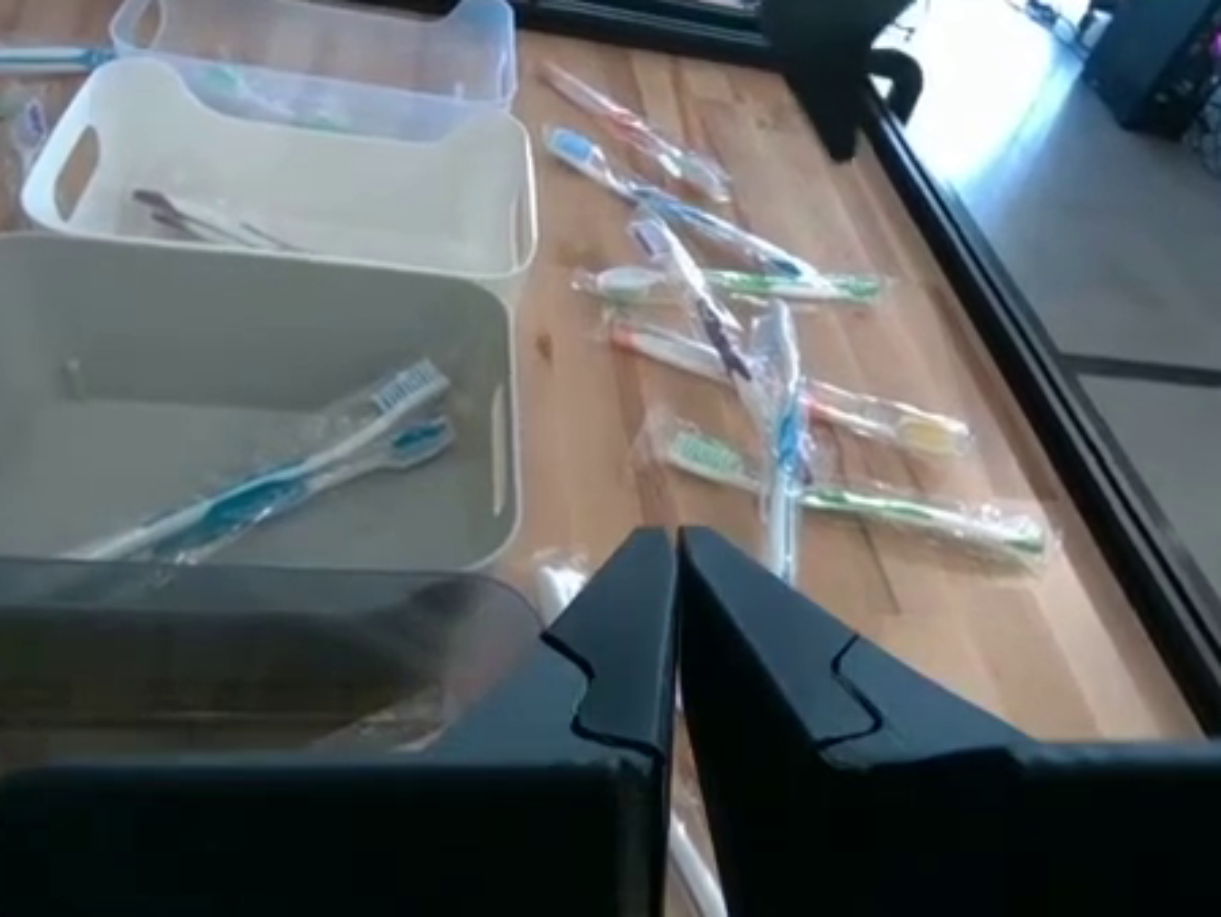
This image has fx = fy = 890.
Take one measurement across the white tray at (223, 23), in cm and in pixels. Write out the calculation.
Physical size ~ 19.9 cm
Opposite edges: (119, 11), (514, 83)
Apparent size = sqrt((514 - 119)**2 + (83 - 11)**2) = 402 px
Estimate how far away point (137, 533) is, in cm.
31.4
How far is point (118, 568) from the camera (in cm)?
24.2
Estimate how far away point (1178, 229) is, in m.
2.693
